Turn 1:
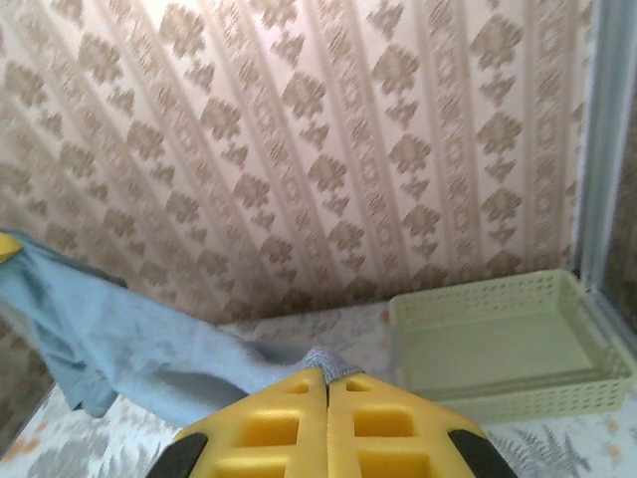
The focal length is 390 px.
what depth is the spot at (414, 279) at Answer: about 791 millimeters
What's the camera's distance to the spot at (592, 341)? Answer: about 564 millimeters
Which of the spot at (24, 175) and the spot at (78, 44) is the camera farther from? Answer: the spot at (24, 175)
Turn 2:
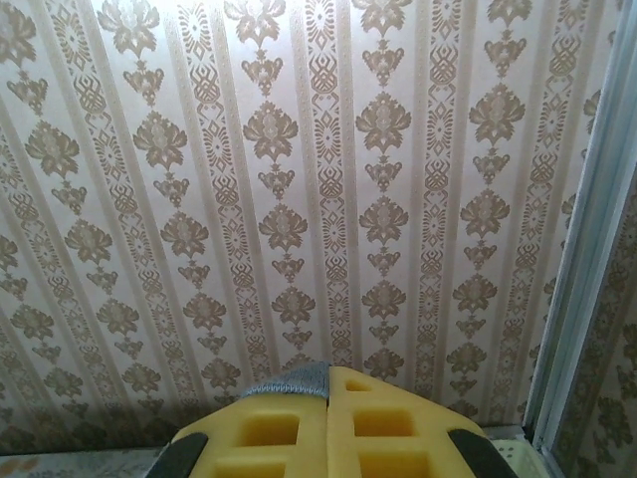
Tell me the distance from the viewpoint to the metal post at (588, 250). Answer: about 537 millimeters
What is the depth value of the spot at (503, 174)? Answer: about 514 millimeters
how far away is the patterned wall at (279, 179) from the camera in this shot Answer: about 515 millimeters
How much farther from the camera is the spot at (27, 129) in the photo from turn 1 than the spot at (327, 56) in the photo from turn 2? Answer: 204 millimeters
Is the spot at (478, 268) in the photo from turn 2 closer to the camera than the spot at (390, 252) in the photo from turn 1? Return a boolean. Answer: true
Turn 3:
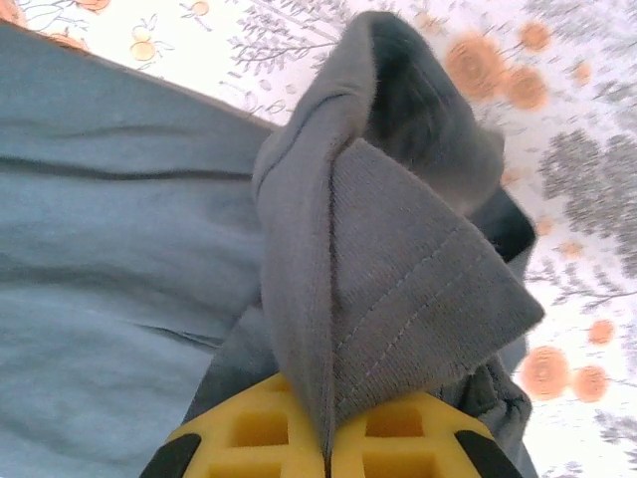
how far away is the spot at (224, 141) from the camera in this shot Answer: about 229 millimeters
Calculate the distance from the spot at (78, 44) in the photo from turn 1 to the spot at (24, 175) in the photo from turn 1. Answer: about 290 millimeters
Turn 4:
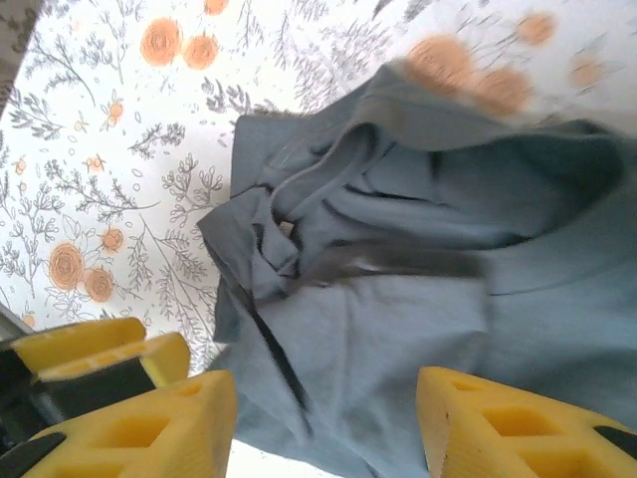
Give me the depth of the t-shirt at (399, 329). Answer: about 190 millimeters
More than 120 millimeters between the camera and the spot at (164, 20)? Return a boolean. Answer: true
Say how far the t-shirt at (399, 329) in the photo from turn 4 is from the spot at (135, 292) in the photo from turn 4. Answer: about 217 millimeters
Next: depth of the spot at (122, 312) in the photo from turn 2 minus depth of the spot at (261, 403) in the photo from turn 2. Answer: about 537 millimeters
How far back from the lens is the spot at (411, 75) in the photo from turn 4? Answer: about 244 millimeters
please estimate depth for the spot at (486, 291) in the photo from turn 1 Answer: about 656 millimeters
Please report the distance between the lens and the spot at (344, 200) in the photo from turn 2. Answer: about 529 millimeters
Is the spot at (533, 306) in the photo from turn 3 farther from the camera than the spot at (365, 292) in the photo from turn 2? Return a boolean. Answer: false
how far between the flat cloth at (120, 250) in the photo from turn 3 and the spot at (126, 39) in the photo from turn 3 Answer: about 120 millimeters
